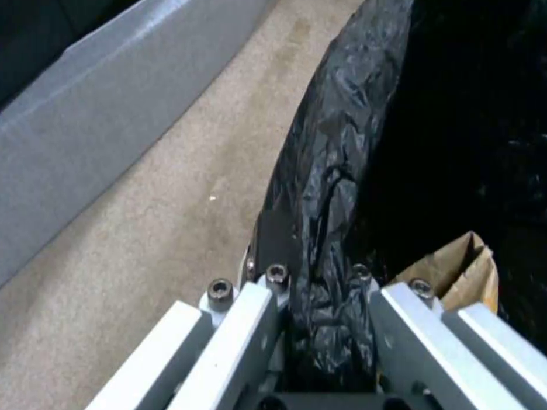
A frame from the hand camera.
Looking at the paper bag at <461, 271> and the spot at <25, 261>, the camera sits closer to the paper bag at <461, 271>.
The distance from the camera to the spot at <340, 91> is 117 millimetres.
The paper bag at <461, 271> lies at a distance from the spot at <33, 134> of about 500 millimetres.
